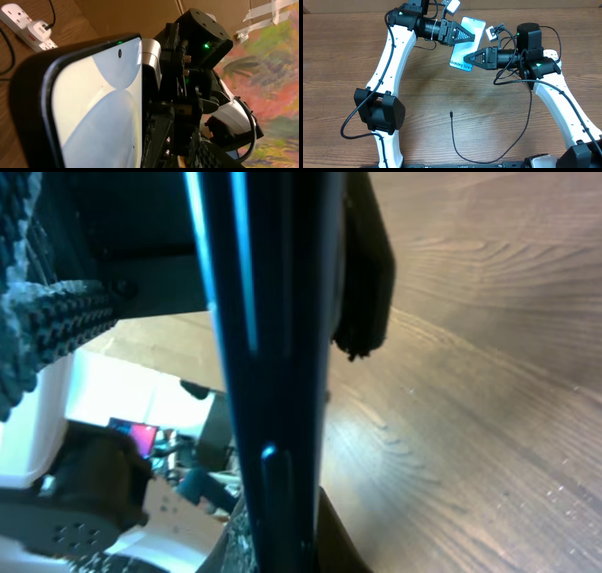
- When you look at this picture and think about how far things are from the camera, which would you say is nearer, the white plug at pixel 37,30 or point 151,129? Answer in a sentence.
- It looks like point 151,129 is nearer.
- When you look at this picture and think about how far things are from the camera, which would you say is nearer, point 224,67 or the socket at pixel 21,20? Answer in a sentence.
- It looks like the socket at pixel 21,20 is nearer.
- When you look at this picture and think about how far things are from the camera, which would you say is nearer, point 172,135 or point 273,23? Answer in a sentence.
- It looks like point 172,135 is nearer.
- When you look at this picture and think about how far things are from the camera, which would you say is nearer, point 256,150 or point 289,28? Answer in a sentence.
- It looks like point 289,28 is nearer.
